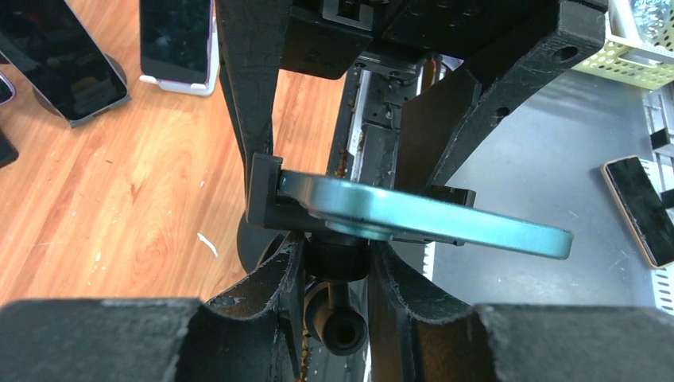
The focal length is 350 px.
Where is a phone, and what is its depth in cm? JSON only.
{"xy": [48, 45], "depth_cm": 32.4}
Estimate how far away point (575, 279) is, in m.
0.463
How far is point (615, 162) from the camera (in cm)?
53.1
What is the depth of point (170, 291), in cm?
35.3
